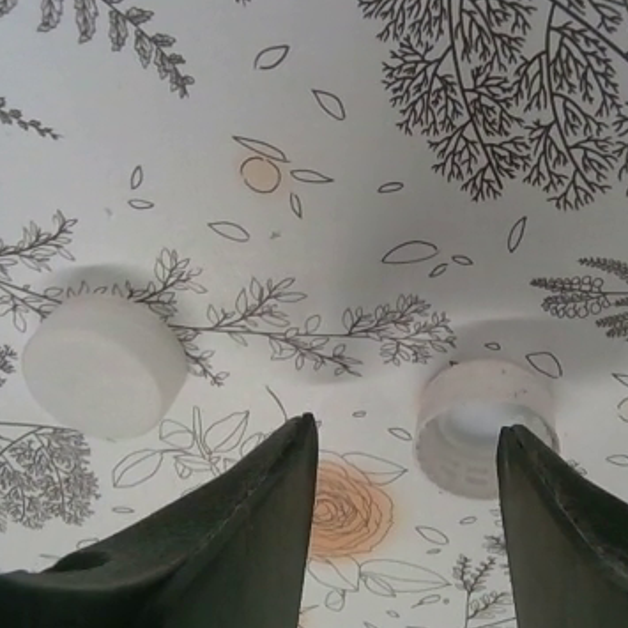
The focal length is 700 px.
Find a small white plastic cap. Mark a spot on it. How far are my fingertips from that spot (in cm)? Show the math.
Where the fingertips would meet: pixel (405, 435), depth ~ 14.9 cm
Small white plastic cap: pixel (101, 361), depth ~ 14.5 cm
Ahead = object depth - fingertip depth = 14.5 - 14.9 = -0.4 cm
Right of the fingertips ~ -6.4 cm
Down from the fingertips ~ -1.6 cm
Total distance = sqrt(ahead**2 + right**2 + down**2) = sqrt((-0.4)**2 + (-6.4)**2 + (-1.6)**2) = 6.6 cm
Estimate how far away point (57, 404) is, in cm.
15.2
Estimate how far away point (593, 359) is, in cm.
14.8
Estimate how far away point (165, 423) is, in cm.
17.1
